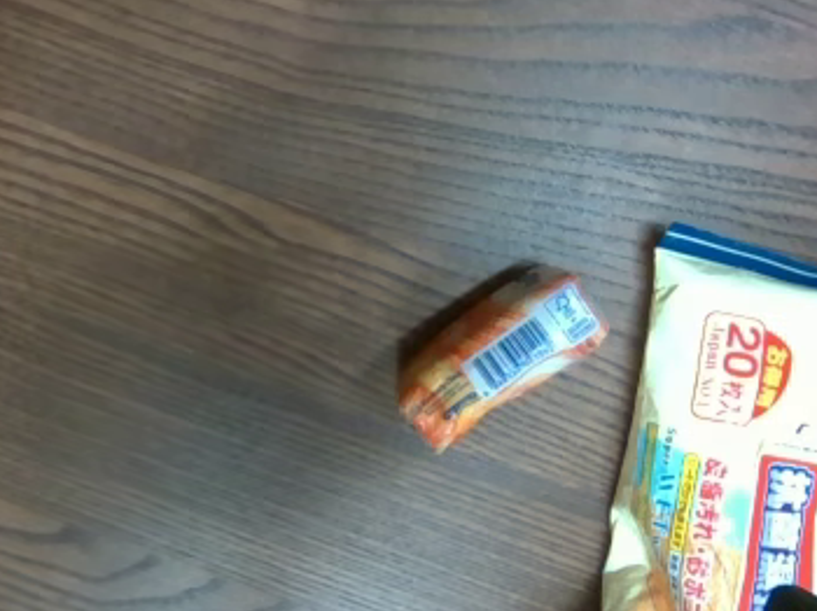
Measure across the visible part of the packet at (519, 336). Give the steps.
Real span ≈ 7.1 cm
Edges: (405, 412), (584, 294)
Span in pixels = √((584 - 405)² + (412 - 294)²) = 214 px
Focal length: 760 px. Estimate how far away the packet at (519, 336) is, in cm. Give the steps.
Depth = focal length × real span / span in pixels = 760 × 7.1 / 214 = 25.2 cm
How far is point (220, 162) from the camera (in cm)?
29.9
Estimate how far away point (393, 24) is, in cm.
28.6
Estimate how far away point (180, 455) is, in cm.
32.4
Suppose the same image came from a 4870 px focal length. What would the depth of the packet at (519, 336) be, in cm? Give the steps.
Depth = focal length × real span / span in pixels = 4870 × 7.1 / 214 = 161.6 cm
